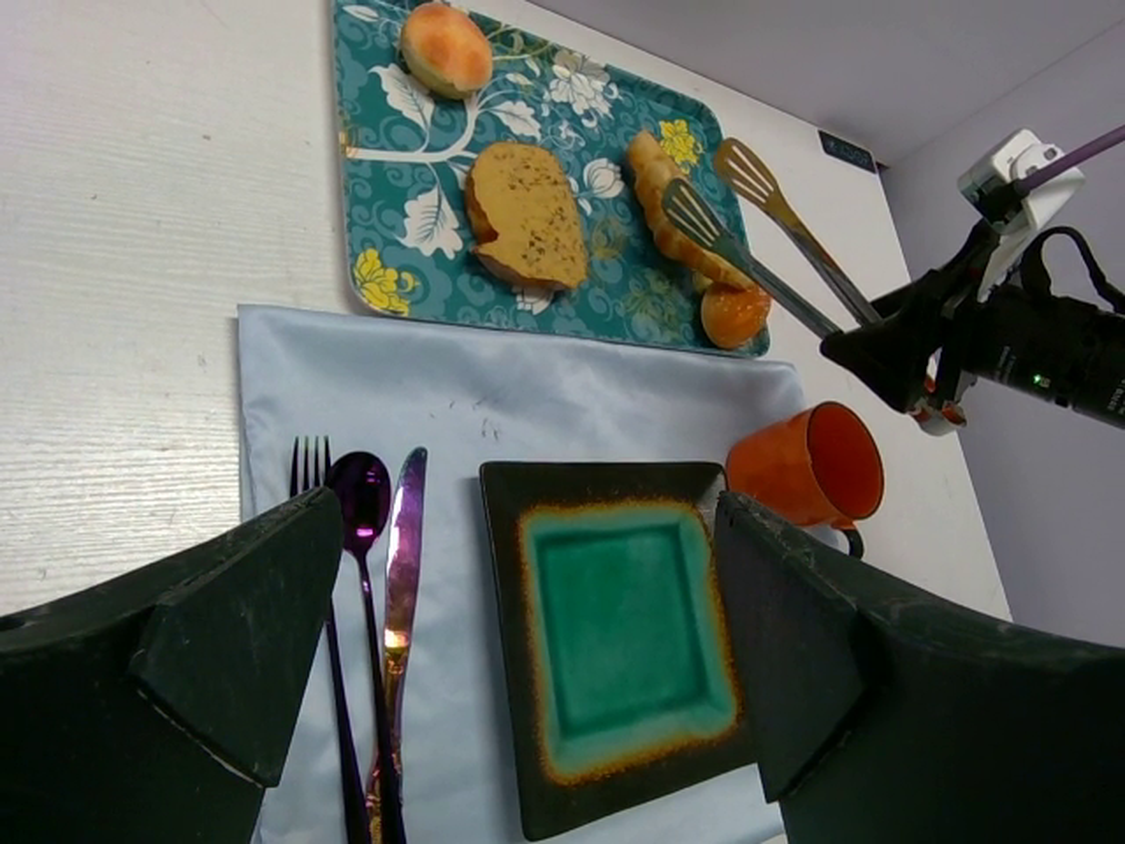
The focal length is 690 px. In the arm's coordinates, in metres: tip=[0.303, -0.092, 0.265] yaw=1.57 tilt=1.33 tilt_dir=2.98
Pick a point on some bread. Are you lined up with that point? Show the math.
Bread: at (521, 206)
Where the gripper would land if it went straight down: (266, 623)
Error right in the picture: about 0.116 m
Error up in the picture: about 0.285 m
Picture right, in the arm's axes = (cos(yaw), sin(yaw)) = (cos(1.57), sin(1.57)) = (0.001, 1.000)
Picture up, in the arm's axes = (-sin(yaw), cos(yaw)) = (-1.000, 0.001)
Move = error right * picture right + error up * picture up = 0.116 * (0.001, 1.000) + 0.285 * (-1.000, 0.001) = (-0.285, 0.116) m
Target = tip + move = (0.303, -0.092) + (-0.285, 0.116) = (0.018, 0.024) m
Distance to move = sqrt((-0.285)^2 + 0.116^2) = 0.308 m
Lined up (within 0.02 m)? 0.308 >= 0.02, so no
